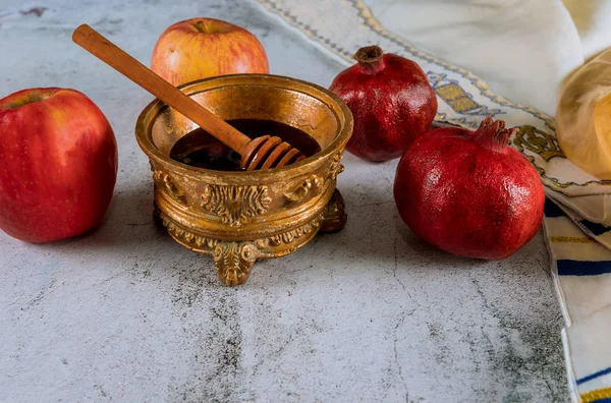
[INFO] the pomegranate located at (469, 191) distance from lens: 55.1 centimeters
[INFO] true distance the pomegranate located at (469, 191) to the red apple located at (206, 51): 23.4 centimeters
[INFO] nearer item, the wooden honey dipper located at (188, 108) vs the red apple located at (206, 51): The wooden honey dipper
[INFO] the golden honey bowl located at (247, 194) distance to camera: 53.5 centimeters
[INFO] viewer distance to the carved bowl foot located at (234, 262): 56.1 centimeters
